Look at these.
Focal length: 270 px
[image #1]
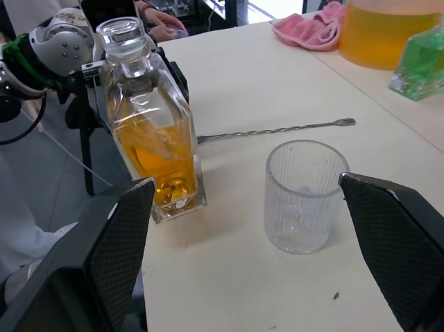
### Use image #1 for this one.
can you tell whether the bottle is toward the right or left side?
Left.

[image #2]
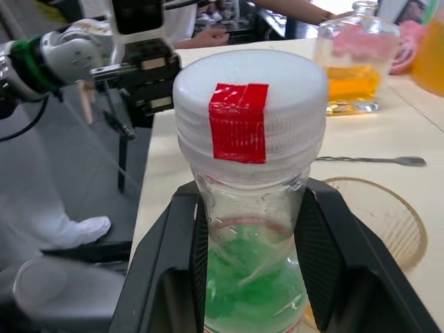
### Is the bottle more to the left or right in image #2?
Right.

